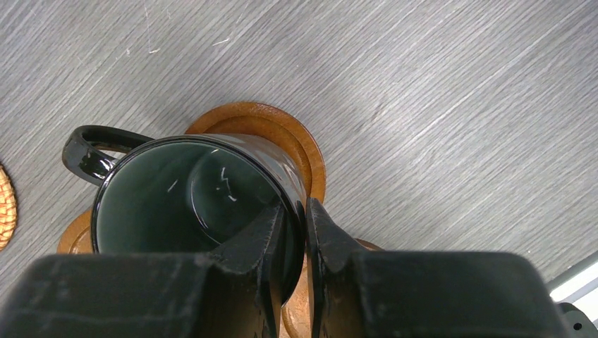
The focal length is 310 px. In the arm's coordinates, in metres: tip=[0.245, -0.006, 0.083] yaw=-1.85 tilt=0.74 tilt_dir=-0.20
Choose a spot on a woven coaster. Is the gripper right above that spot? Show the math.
Woven coaster: pixel (7, 191)
Where the gripper would land: (294, 204)
Error right in the picture ≈ -0.222 m
Error up in the picture ≈ -0.011 m, ignoring height (the point only appears above the landing spot because of the viewpoint)
Picture right, in the arm's axes = (cos(yaw), sin(yaw)) = (cos(-1.85), sin(-1.85)) = (-0.276, -0.961)
Picture up, in the arm's axes = (-sin(yaw), cos(yaw)) = (0.961, -0.276)
Move = error right × picture right + error up × picture up = -0.222 × (-0.276, -0.961) + (-0.011) × (0.961, -0.276) = (0.051, 0.216) m
Goal = tip + move = (0.245, -0.006) + (0.051, 0.216) = (0.296, 0.210) m
Distance to move = √(0.051² + 0.216²) = 0.222 m
Lined up (within 0.02 m)? 0.222 ≥ 0.02, so no
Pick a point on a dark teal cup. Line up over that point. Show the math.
Dark teal cup: pixel (192, 184)
Where the gripper would land: (294, 204)
Error right in the picture ≈ -0.065 m
Error up in the picture ≈ 0.003 m
Picture right, in the arm's axes = (cos(yaw), sin(yaw)) = (cos(-1.85), sin(-1.85)) = (-0.276, -0.961)
Picture up, in the arm's axes = (-sin(yaw), cos(yaw)) = (0.961, -0.276)
Move = error right × picture right + error up × picture up = -0.065 × (-0.276, -0.961) + 0.003 × (0.961, -0.276) = (0.021, 0.062) m
Goal = tip + move = (0.245, -0.006) + (0.021, 0.062) = (0.266, 0.056) m
Distance to move = √(0.021² + 0.062²) = 0.065 m
Already lined up (within 0.02 m)? 0.065 ≥ 0.02, so no
